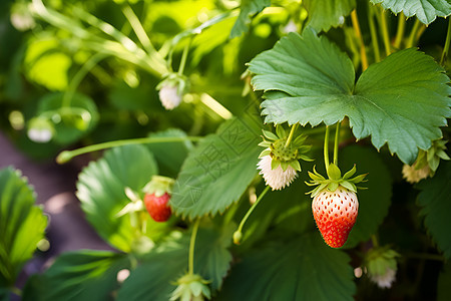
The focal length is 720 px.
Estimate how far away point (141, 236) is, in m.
0.509
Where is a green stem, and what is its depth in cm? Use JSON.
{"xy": [114, 143], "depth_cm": 47.4}
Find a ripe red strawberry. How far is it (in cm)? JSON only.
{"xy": [335, 214], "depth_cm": 35.1}
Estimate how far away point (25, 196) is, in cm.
51.8
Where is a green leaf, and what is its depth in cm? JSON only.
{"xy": [112, 193], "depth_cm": 51.6}
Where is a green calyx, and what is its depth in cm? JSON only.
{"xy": [334, 180], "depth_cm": 35.6}
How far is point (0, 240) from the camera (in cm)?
53.5
